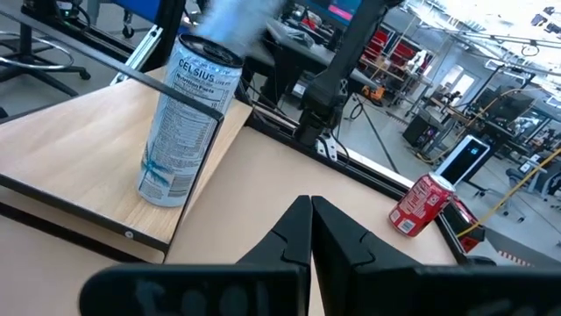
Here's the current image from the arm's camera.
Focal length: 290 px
From where the picture was taken, the red can is about 52.0 centimetres away.
Along its longest axis, the red can measures 12.4 centimetres.
